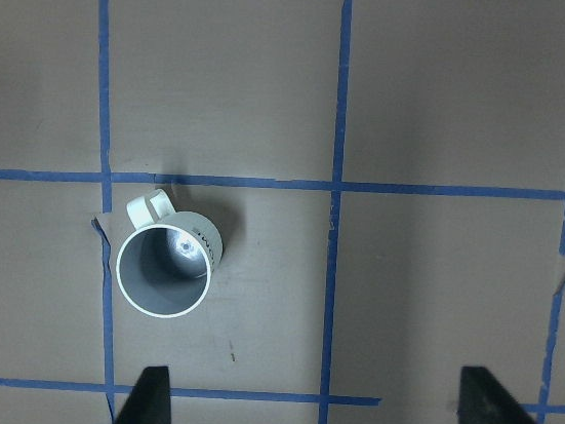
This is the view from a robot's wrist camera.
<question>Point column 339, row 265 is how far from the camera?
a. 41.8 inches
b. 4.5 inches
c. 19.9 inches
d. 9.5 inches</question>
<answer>c</answer>
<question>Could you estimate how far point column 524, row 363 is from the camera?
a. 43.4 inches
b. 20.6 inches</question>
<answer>b</answer>
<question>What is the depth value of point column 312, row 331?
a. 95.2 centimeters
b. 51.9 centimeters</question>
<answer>b</answer>
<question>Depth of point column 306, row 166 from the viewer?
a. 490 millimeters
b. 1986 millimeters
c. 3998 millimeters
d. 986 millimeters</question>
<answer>a</answer>
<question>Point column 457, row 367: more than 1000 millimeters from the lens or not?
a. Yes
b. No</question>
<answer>b</answer>
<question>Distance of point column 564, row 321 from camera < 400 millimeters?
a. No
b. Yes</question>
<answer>a</answer>
